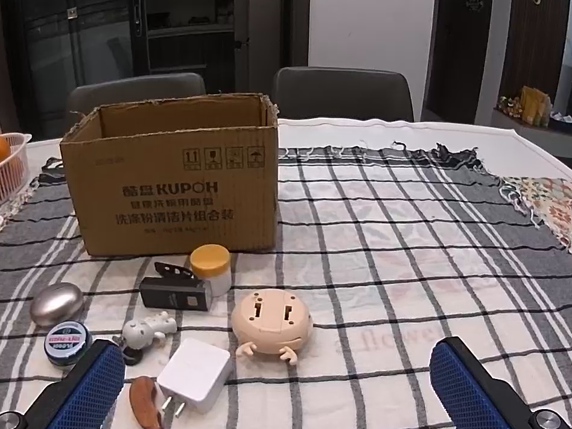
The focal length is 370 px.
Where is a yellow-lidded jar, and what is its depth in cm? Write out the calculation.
Pixel: (210, 265)
Edge pixels: (202, 245), (226, 293)
Span in the image = √((226 − 202)² + (293 − 245)²) = 54 px
True span ≈ 5.5 cm
Distance = focal length × true span / span in the image = 370 × 5.5 / 54 = 37.7 cm
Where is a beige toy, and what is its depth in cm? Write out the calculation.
Pixel: (271, 317)
Edge pixels: (230, 320), (311, 330)
Span in the image = √((311 − 230)² + (330 − 320)²) = 82 px
True span ≈ 6.9 cm
Distance = focal length × true span / span in the image = 370 × 6.9 / 82 = 31.1 cm
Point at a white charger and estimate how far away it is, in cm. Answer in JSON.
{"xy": [193, 374], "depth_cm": 27.2}
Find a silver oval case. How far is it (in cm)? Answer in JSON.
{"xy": [55, 303], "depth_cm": 32.1}
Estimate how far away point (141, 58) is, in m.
1.496
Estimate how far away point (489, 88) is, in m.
2.513
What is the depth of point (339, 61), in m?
1.516
